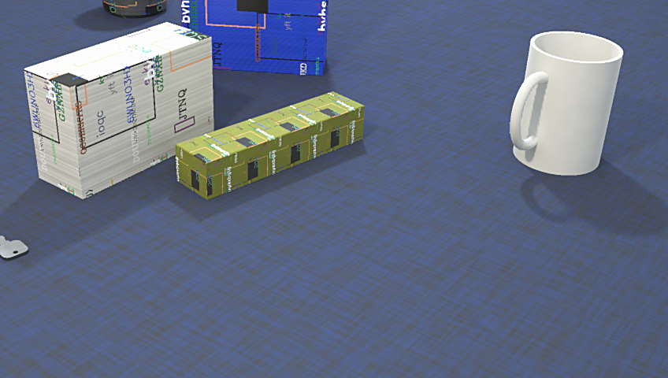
**Given the mug at (565, 102) and the key at (12, 249), return the one farther from the camera.
A) the mug B) the key**
A

**For this image, is the camera closer to point (319, 135) or not, when compared with point (442, 305)?
A) Yes B) No**
B

**What is the distance between the camera and the box at (120, 106)?
A) 73.8 cm B) 161.4 cm**
A

**Depth-wise, how much farther is point (181, 61) than point (253, 310)?
A) 16.6 cm B) 32.0 cm C) 8.6 cm**
A

